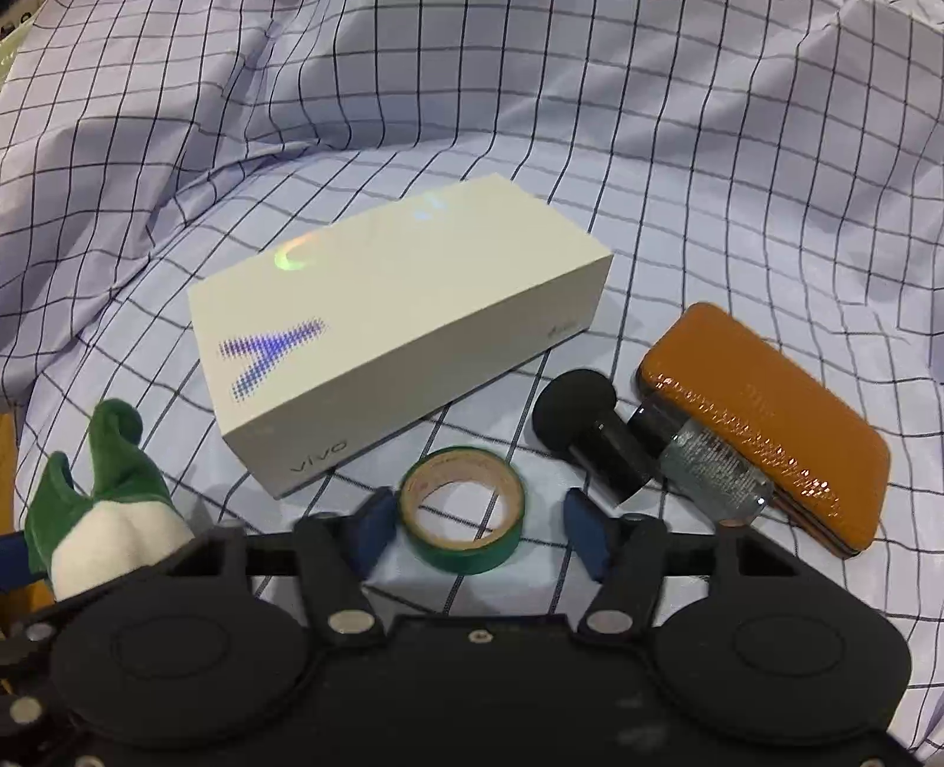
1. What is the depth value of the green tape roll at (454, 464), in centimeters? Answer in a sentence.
From the viewpoint of this photo, the green tape roll at (454, 464) is 16.9 cm away.
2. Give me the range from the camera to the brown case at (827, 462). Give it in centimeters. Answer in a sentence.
The camera sees the brown case at (827, 462) at a depth of 15.9 cm.
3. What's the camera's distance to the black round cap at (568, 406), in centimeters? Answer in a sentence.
From the viewpoint of this photo, the black round cap at (568, 406) is 16.9 cm away.
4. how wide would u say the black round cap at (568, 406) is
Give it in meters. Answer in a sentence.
The breadth of the black round cap at (568, 406) is about 0.023 m.
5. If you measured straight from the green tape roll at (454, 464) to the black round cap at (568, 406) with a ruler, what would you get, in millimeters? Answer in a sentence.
The distance separating the green tape roll at (454, 464) and the black round cap at (568, 406) is roughly 50 mm.
